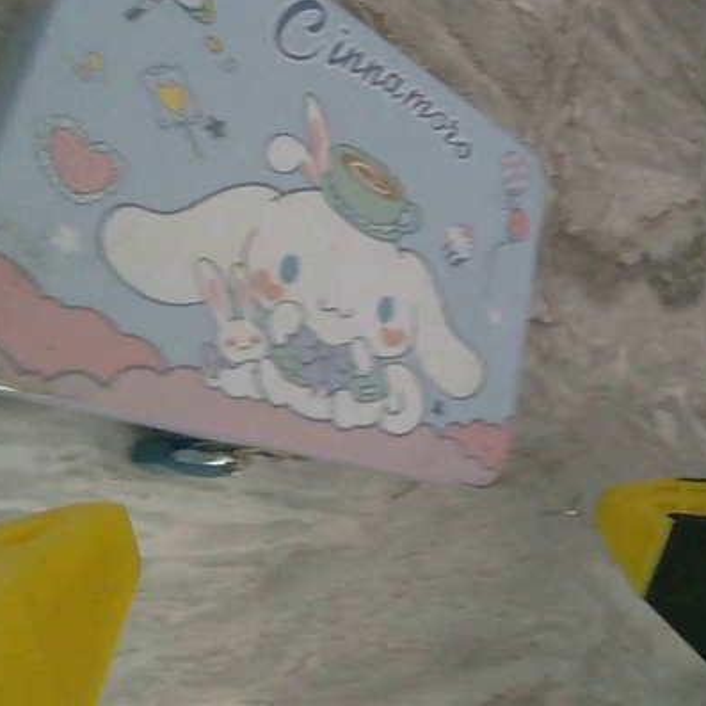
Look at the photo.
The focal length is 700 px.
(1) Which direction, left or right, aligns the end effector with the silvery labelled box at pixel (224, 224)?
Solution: left
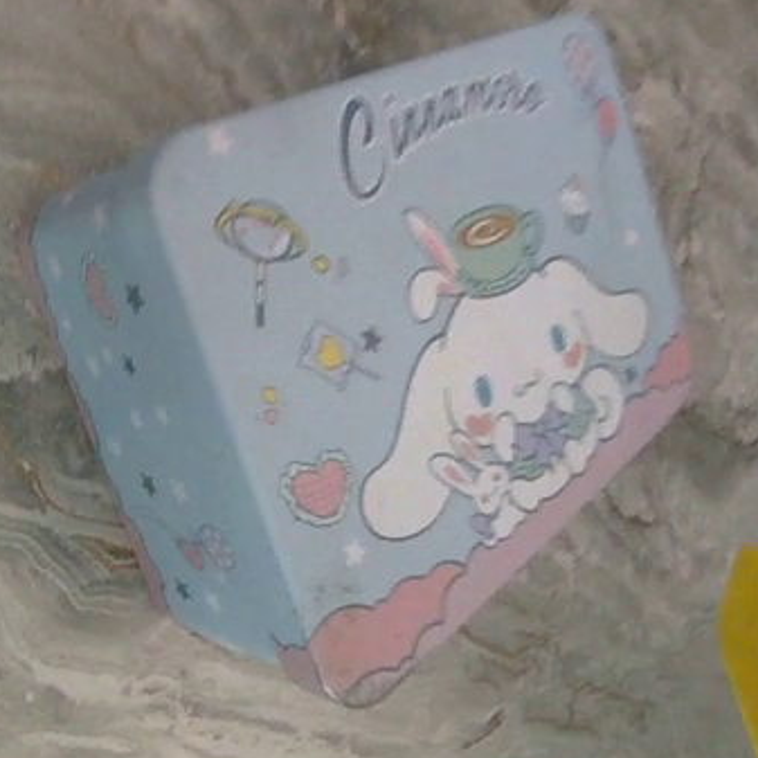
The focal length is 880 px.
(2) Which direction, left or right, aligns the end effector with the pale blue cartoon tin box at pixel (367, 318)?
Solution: right
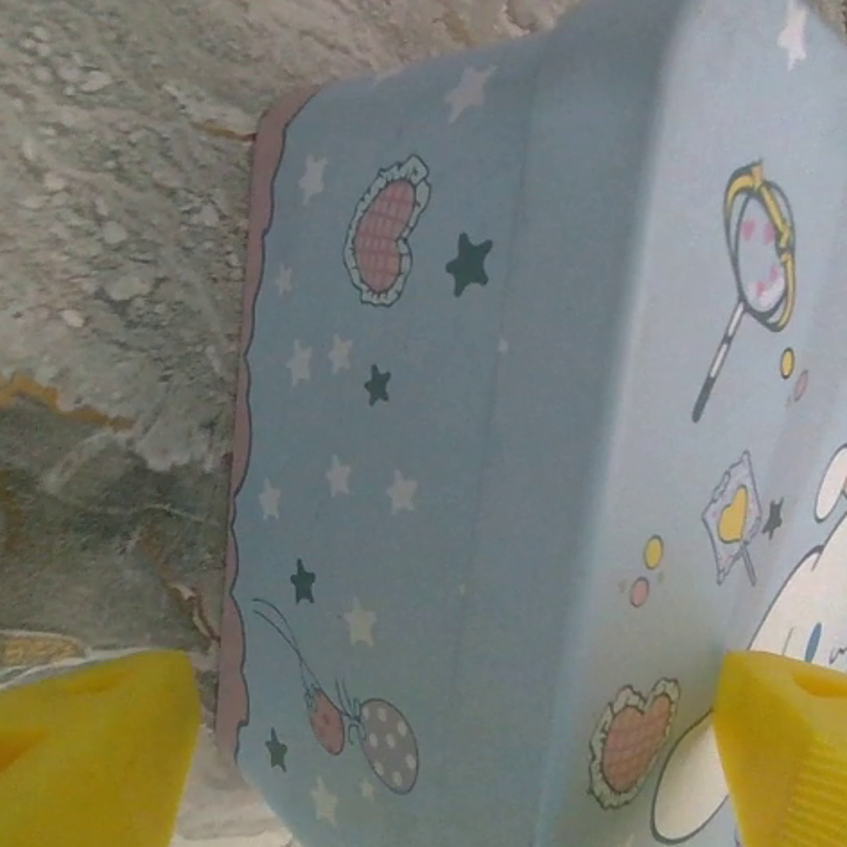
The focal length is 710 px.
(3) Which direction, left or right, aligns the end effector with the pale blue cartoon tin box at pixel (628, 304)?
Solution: right
